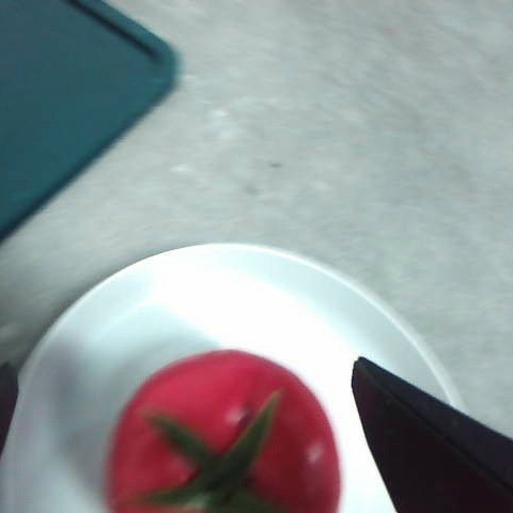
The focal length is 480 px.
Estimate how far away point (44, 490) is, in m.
0.19
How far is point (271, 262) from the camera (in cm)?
23.3
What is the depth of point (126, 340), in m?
0.22
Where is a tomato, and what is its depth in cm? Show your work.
Location: (223, 438)
Edge pixels: (114, 431), (332, 431)
Span in pixels = 332 - 114 = 218 px
Actual span ≈ 7.0 cm
Distance = focal length * actual span / span in pixels = 480 * 7.0 / 218 = 15.4 cm
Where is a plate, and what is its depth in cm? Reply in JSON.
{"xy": [189, 300], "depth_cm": 23.0}
